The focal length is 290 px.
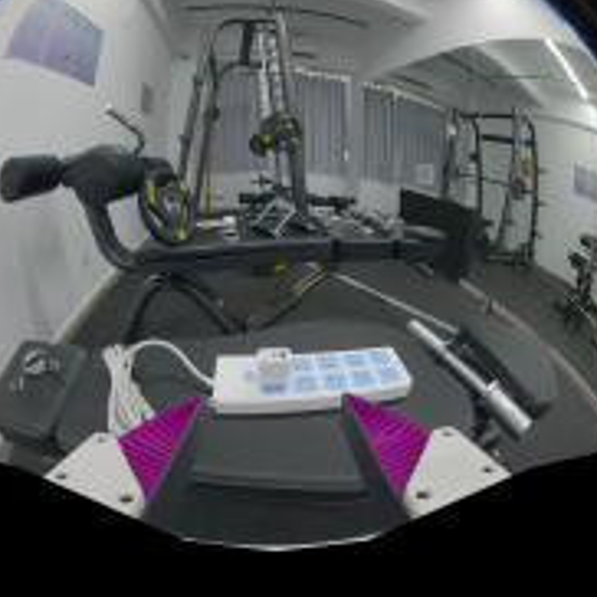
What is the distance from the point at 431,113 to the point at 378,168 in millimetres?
1732

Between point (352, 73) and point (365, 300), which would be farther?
point (352, 73)

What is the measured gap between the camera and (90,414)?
12.34 inches

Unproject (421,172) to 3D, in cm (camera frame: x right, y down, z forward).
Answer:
(134.2, -133.0, 265.7)

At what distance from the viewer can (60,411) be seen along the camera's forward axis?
11.96 inches

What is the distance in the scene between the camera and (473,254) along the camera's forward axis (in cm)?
334.1

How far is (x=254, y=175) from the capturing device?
13.391 feet

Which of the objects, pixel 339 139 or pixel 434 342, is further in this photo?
pixel 339 139

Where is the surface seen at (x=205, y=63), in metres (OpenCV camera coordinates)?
(-0.659, -1.761, 1.512)

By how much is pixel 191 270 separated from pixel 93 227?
42.1cm

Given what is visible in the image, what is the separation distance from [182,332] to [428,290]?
1841mm

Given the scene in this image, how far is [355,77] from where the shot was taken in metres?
3.445

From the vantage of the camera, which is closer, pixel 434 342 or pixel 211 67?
pixel 434 342

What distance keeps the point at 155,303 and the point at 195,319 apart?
1.184ft

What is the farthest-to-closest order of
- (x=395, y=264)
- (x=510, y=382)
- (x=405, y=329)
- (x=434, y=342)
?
1. (x=395, y=264)
2. (x=405, y=329)
3. (x=434, y=342)
4. (x=510, y=382)

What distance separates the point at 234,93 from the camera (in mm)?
3421

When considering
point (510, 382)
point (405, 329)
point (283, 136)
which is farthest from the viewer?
point (283, 136)

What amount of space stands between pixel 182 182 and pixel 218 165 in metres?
3.559

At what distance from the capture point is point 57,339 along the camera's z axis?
3.422 feet

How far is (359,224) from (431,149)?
476.8 centimetres

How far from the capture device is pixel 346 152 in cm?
422.8

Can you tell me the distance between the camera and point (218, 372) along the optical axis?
40.6cm

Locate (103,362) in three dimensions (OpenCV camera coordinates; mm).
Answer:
(-348, 119, 420)
